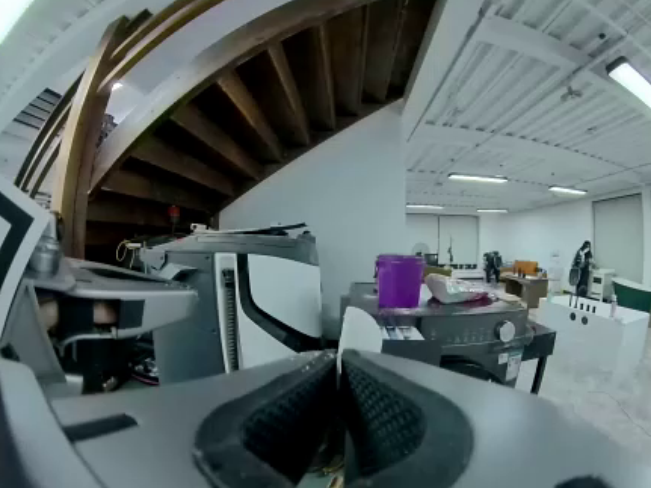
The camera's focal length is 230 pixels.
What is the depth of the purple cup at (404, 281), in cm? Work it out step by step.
True size: about 14.7 cm
Edge pixels: (376, 281), (422, 281)
Size in pixels = 422 - 376 = 46 px
Depth = focal length * true size / size in pixels = 230 * 14.7 / 46 = 73.5 cm
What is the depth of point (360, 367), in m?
0.09
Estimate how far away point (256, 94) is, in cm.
119.9
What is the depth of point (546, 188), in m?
3.77
